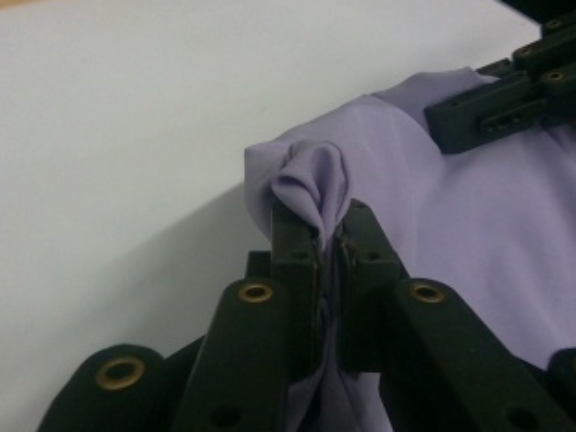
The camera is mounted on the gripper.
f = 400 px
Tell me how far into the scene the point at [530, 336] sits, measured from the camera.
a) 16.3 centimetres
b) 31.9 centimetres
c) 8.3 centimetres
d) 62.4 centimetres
a) 16.3 centimetres
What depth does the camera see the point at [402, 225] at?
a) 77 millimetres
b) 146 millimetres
b) 146 millimetres
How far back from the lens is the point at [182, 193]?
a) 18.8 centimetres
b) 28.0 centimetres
a) 18.8 centimetres
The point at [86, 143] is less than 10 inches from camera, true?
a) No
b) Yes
b) Yes
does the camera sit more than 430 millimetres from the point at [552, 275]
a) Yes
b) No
b) No
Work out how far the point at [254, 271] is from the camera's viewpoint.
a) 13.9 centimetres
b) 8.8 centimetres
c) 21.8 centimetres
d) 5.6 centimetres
b) 8.8 centimetres
